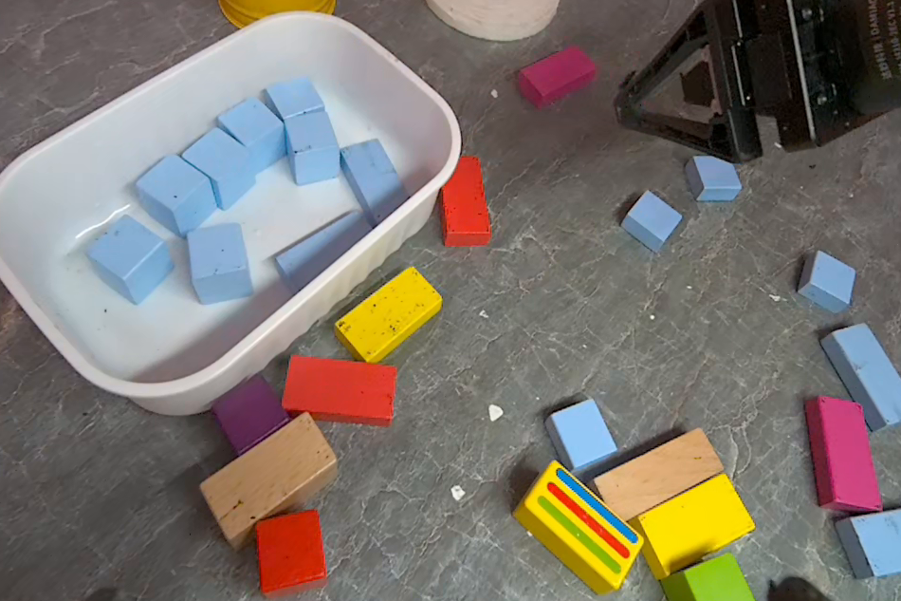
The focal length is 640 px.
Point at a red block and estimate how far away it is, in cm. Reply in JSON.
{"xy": [335, 388], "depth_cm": 35.2}
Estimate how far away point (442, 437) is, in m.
0.36
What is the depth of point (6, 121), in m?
0.43
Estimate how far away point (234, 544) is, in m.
0.30
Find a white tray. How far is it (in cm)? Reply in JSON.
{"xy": [170, 353], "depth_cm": 36.0}
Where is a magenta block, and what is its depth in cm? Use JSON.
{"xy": [834, 420], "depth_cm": 38.2}
